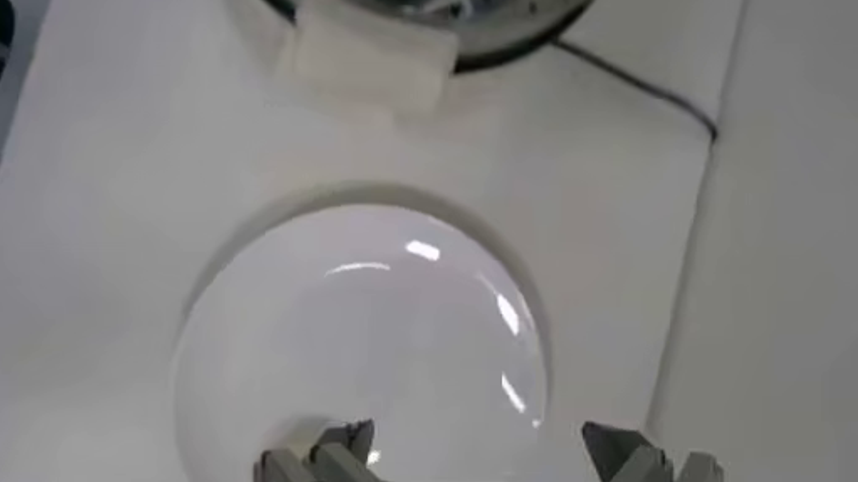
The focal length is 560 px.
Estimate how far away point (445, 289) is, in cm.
49.1
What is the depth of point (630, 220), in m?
0.546
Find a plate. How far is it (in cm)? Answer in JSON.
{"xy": [360, 321], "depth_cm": 47.7}
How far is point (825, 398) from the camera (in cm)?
39.6
